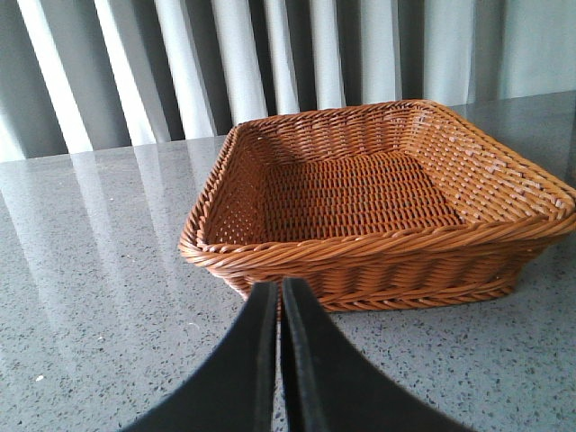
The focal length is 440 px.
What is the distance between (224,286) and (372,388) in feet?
0.934

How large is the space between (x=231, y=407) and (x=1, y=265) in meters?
0.449

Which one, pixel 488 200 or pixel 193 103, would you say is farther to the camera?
pixel 193 103

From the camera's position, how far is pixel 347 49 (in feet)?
2.440

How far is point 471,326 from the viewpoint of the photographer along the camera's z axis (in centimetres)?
27.2

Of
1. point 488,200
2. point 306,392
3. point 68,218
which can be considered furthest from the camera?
point 68,218

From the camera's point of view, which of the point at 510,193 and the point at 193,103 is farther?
the point at 193,103

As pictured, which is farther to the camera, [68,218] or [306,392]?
[68,218]

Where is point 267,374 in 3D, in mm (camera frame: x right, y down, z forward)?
(-3, 30, 73)

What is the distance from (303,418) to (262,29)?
723mm

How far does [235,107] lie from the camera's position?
30.13 inches

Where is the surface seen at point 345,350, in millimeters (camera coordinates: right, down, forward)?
(10, 27, 77)

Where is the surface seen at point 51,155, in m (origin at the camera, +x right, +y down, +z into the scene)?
(-0.432, -0.075, 0.811)

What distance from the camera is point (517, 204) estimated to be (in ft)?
1.007

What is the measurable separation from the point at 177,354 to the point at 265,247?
9.3 centimetres

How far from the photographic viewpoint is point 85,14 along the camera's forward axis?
0.715 metres

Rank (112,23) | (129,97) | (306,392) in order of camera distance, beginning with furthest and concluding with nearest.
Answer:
(129,97) > (112,23) > (306,392)

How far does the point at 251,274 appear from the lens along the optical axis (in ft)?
0.854

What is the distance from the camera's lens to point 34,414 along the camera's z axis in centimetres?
25.1

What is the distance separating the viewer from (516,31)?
28.70 inches

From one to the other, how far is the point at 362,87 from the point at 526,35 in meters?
0.273

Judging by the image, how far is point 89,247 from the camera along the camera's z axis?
432 millimetres

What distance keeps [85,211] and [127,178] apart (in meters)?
0.101
